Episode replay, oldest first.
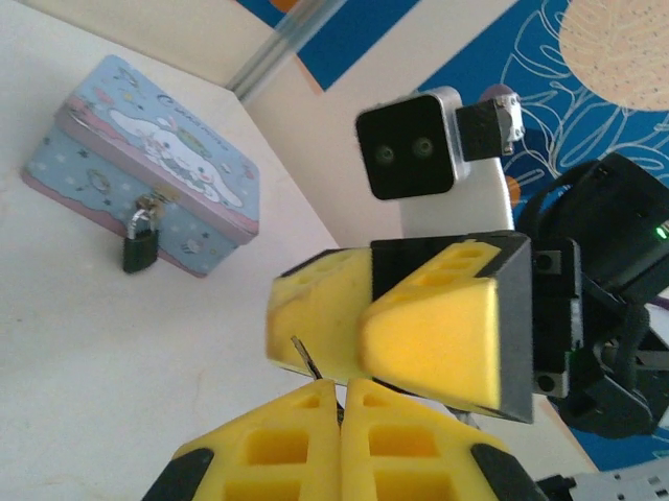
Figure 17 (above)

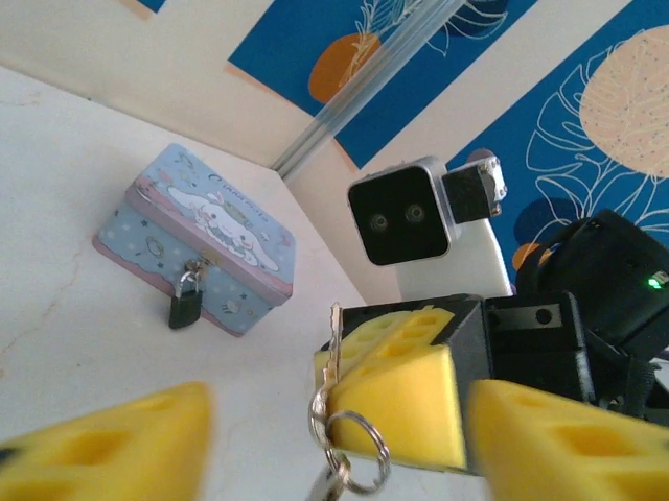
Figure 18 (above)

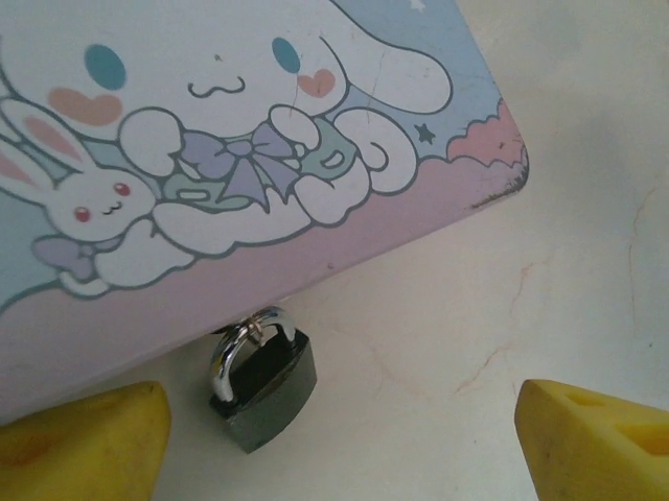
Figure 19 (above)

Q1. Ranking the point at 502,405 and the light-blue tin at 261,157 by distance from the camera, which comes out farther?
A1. point at 502,405

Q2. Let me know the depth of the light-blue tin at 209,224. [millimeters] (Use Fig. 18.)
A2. 378

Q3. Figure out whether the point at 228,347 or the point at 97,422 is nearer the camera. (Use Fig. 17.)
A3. point at 97,422

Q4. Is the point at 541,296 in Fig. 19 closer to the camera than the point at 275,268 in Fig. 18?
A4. Yes.

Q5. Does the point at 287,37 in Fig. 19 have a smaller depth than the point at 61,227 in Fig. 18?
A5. Yes.

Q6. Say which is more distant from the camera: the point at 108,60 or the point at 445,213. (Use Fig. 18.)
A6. point at 108,60

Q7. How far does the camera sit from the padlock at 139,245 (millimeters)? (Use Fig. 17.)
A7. 324

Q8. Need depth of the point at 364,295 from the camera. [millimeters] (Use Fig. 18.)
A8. 797

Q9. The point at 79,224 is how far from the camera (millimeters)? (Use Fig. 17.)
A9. 320

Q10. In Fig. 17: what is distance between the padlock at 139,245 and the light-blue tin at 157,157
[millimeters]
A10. 72

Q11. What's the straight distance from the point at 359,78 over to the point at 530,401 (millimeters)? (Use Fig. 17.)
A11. 709

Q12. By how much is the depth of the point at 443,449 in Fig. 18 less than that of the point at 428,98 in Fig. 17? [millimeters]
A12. 48

